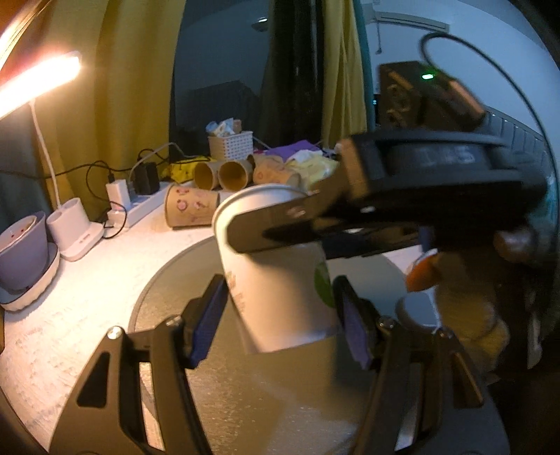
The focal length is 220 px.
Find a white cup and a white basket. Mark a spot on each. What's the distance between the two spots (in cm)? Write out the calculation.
White cup: at (280, 291), depth ≈ 9.5 cm
White basket: at (238, 146), depth ≈ 53.8 cm
Gap across the image ≈ 26.6 cm
Depth gap = 53.8 - 9.5 = 44.3 cm
Straight-line distance = sqrt(gap across the image^2 + depth gap^2) = sqrt(26.6^2 + 44.3^2) = 51.7 cm
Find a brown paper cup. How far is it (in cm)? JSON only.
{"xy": [187, 206], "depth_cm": 31.0}
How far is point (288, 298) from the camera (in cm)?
9.4
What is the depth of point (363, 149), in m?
0.049
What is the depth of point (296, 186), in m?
0.448
